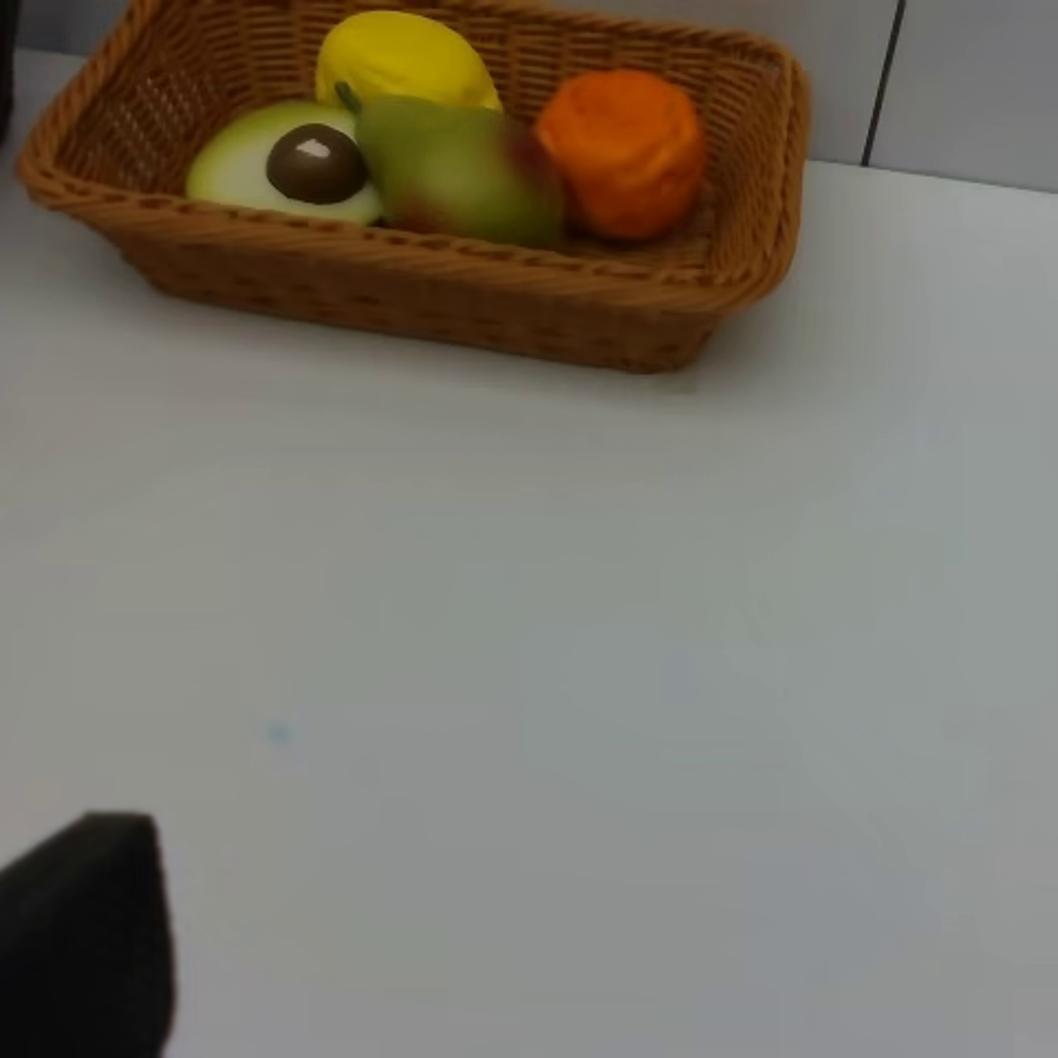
the orange_width - 6.2 centimetres
